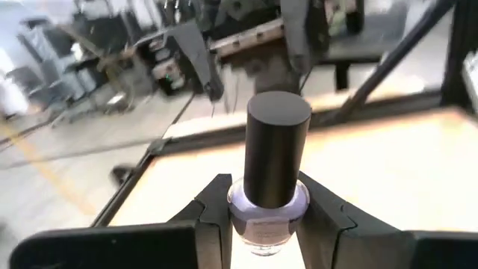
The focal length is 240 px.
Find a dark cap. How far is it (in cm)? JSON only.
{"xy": [279, 110], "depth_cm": 6.5}
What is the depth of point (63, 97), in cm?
441.4
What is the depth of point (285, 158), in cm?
6.6
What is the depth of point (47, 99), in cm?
445.2
